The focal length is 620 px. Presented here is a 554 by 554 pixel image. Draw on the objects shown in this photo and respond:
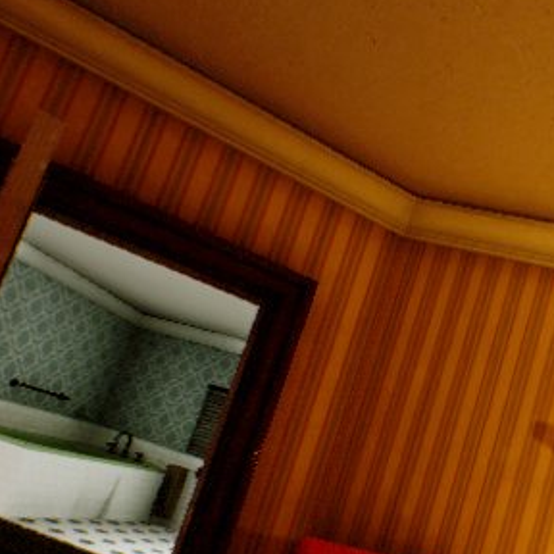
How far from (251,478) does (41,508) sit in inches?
221

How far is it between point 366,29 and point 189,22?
0.88 m

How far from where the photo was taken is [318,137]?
3.62 metres

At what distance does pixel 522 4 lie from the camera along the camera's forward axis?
7.37 feet

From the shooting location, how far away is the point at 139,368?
429 inches

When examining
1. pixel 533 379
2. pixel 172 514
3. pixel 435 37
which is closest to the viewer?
pixel 435 37

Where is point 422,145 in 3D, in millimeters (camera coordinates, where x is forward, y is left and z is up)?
(3270, -766, 665)

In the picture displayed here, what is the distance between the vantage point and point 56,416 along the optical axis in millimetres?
9878

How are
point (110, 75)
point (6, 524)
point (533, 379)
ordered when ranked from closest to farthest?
point (6, 524) → point (533, 379) → point (110, 75)

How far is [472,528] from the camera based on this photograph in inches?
118

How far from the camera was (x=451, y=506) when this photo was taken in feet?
10.1

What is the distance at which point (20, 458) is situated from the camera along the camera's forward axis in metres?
7.42

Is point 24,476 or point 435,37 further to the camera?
point 24,476

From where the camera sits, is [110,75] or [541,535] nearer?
[541,535]

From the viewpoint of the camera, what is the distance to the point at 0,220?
2097 millimetres

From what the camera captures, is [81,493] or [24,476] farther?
[81,493]

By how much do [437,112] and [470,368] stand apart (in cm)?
136

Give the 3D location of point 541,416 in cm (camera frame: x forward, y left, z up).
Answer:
(310, -144, -75)

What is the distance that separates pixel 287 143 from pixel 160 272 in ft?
15.0

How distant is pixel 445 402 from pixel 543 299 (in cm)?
83

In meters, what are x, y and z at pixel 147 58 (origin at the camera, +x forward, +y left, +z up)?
(3.46, 0.59, 1.03)

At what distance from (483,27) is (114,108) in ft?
6.17

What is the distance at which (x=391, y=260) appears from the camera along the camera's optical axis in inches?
148
